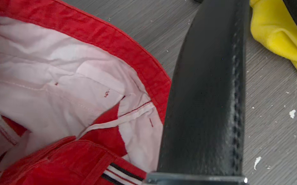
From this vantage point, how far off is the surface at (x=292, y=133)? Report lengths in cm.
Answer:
Looks like 23.0 cm.
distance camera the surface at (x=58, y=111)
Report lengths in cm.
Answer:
About 28.6 cm from the camera.
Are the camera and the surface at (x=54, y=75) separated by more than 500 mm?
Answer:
No
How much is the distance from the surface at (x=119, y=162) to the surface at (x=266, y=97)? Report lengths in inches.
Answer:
7.9 in or so.
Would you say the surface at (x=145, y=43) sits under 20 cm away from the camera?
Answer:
No
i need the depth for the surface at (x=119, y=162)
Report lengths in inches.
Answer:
Close to 9.9 in.
